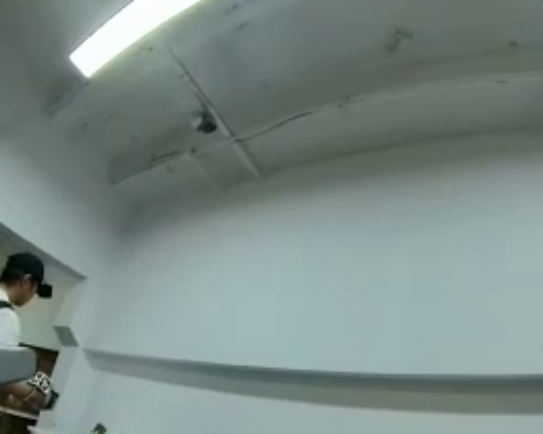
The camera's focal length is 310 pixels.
nearer item, point (250,246) vs point (40,109): Point (250,246)
range to point (88,258): 2.8 meters
depth to point (154,391): 2.0 meters
point (448,117) z distance from camera: 1.9 meters
est. distance point (127,349) to point (88,258): 1.2 meters
point (127,349) range from camera: 2.1 meters
point (317,138) camera depth: 2.3 meters
